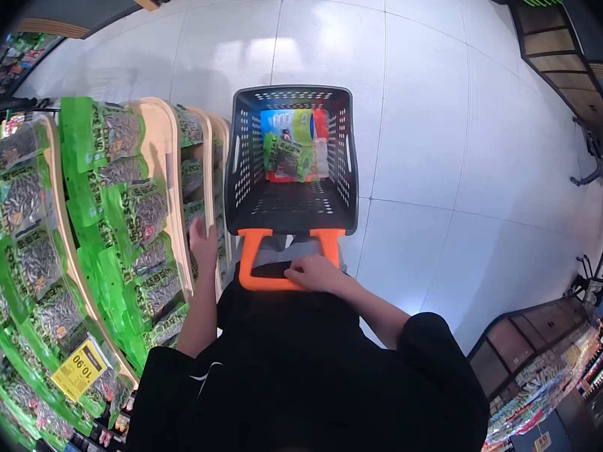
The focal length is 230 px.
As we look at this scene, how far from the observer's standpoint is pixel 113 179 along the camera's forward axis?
1.477 feet

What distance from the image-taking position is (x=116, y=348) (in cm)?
52.0

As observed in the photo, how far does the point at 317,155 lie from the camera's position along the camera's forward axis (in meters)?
1.012

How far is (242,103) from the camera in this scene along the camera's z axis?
69.2cm

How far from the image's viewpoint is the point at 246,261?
55.5 cm

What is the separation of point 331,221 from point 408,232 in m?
0.855

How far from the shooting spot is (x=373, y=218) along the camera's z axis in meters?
1.347

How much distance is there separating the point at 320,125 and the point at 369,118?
0.332 m

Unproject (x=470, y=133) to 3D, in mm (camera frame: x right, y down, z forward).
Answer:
(1111, -627, 1151)

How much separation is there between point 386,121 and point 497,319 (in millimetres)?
2617

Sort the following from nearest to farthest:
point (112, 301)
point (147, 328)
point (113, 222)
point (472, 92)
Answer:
point (113, 222) → point (112, 301) → point (147, 328) → point (472, 92)

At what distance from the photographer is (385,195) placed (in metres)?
1.291

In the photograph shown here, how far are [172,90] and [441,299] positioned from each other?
2.470 metres

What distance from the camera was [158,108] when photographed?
50.3 centimetres

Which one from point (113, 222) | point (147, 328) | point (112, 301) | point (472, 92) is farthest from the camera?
point (472, 92)

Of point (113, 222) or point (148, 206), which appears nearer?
point (113, 222)

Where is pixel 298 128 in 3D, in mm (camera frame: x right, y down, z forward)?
(-13, -417, 932)

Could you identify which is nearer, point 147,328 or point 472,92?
point 147,328

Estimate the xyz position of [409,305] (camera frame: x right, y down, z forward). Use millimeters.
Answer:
(862, 629, 1633)

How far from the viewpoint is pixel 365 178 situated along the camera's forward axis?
4.068ft

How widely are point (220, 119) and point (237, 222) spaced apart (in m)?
0.644

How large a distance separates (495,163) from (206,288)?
1.913 metres

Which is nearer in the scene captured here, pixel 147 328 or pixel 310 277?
pixel 310 277
